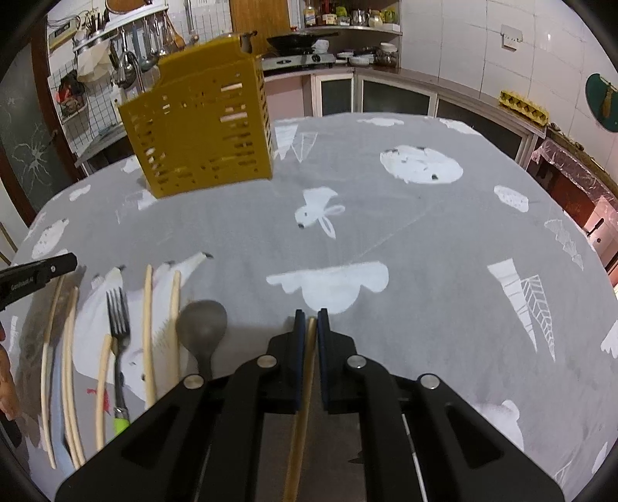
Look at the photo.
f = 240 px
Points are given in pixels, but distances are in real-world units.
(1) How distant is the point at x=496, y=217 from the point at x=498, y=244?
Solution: around 1.6 inches
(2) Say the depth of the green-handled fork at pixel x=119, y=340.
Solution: around 5.0 inches
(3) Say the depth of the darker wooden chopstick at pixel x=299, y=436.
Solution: around 3.6 inches
